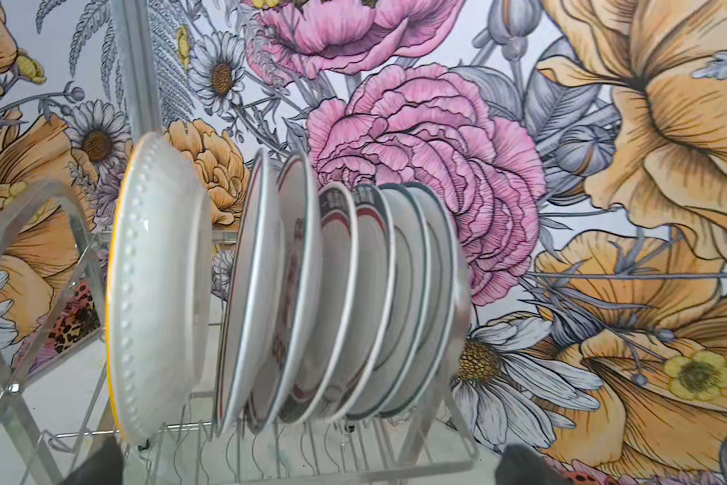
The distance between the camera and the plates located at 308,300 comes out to 21.4 cm.
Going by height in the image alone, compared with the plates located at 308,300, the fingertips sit lower.
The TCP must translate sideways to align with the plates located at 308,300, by 0.4 cm left.
